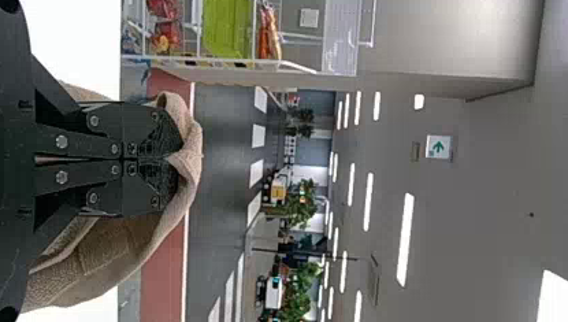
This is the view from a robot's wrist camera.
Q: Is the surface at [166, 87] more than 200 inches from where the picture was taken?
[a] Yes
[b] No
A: b
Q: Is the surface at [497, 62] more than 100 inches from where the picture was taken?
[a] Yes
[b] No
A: b
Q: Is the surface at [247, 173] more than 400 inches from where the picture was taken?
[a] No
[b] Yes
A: a
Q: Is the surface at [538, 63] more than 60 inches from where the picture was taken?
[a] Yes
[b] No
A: a
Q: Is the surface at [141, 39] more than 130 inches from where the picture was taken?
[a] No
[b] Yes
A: a
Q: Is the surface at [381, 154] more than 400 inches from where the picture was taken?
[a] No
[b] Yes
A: a
